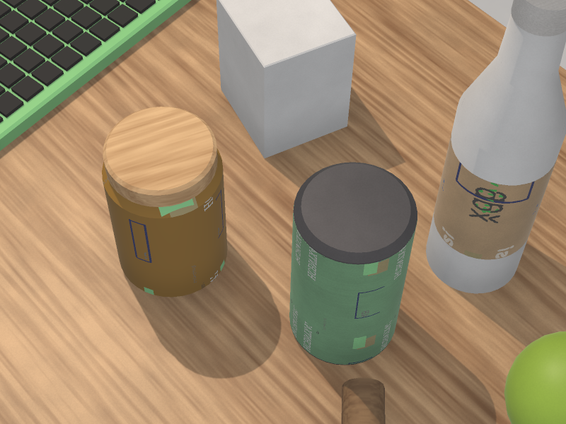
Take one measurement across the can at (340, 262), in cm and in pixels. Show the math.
Physical size ~ 6.4 cm
Endpoints: (291, 261), (407, 265)
Size in the image = sqrt((407 - 291)**2 + (265 - 261)**2) = 116 px
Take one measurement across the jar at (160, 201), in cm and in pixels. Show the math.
Physical size ~ 6.7 cm
Endpoints: (108, 205), (224, 198)
Size in the image = sqrt((224 - 108)**2 + (205 - 198)**2) = 116 px
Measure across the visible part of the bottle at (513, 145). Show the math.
Physical size ~ 5.8 cm
Endpoints: (451, 131), (557, 155)
Size in the image = sqrt((557 - 451)**2 + (155 - 131)**2) = 109 px
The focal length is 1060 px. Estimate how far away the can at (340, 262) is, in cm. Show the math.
Depth = focal length * physical size / size in the image = 1060 * 6.4 / 116 = 58.5 cm
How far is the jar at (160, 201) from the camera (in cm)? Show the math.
Depth = focal length * physical size / size in the image = 1060 * 6.7 / 116 = 61.2 cm
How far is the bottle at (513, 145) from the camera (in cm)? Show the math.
Depth = focal length * physical size / size in the image = 1060 * 5.8 / 109 = 56.4 cm
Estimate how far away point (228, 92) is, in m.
0.751
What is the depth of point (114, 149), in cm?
59.2
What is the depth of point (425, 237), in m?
0.696
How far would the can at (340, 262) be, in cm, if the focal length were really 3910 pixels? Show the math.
Depth = focal length * physical size / size in the image = 3910 * 6.4 / 116 = 215.7 cm
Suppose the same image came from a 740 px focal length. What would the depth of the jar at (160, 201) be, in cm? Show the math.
Depth = focal length * physical size / size in the image = 740 * 6.7 / 116 = 42.7 cm
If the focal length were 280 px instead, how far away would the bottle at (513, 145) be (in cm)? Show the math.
Depth = focal length * physical size / size in the image = 280 * 5.8 / 109 = 14.9 cm
